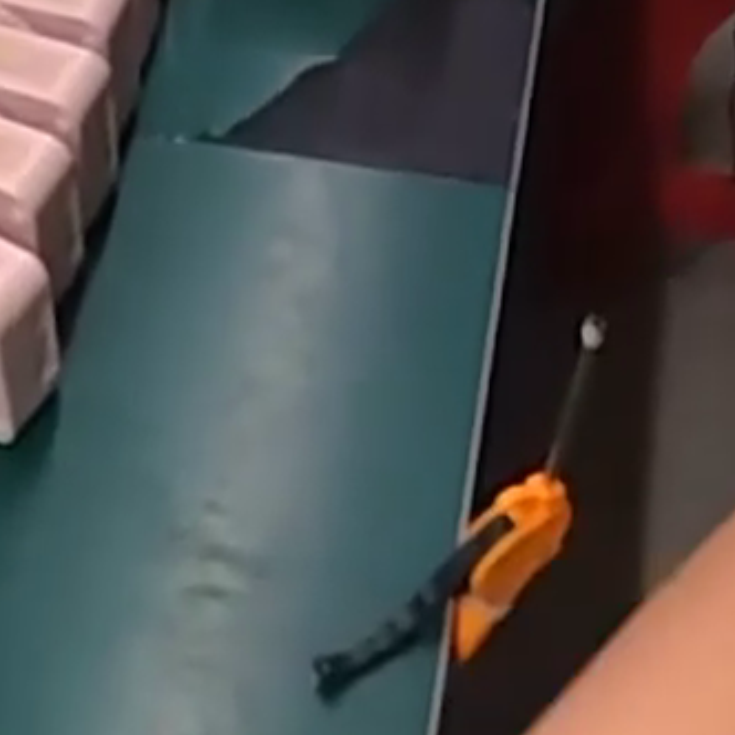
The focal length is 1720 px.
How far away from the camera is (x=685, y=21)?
1530 millimetres

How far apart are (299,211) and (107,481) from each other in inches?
7.28

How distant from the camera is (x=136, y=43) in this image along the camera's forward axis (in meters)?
0.87

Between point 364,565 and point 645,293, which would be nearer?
point 364,565

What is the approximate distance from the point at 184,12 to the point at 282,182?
147mm

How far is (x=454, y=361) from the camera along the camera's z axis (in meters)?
0.85

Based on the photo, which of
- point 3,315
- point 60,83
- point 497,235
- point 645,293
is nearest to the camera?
point 3,315

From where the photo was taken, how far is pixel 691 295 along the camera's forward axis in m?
1.66

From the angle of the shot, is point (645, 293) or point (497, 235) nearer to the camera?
point (497, 235)

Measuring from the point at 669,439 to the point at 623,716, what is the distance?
54.02 inches

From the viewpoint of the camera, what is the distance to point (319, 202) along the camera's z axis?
35.27 inches

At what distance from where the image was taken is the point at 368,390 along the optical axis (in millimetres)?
834

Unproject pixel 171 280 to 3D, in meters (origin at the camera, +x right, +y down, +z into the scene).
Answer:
(-0.099, -0.044, 0.866)

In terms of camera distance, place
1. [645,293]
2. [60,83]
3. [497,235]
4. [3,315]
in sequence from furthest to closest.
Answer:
[645,293], [497,235], [60,83], [3,315]

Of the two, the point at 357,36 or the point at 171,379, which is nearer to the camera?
the point at 171,379

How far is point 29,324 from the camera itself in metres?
0.74

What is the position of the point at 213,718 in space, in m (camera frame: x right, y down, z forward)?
(-0.065, 0.147, 0.733)

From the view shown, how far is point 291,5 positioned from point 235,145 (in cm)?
12.3

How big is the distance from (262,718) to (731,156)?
1.06 m

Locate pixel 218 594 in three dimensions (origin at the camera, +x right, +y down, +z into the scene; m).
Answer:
(-0.065, 0.099, 0.759)

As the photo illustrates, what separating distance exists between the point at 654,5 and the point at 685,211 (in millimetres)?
214

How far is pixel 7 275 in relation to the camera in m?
0.74

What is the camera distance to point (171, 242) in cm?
87.7
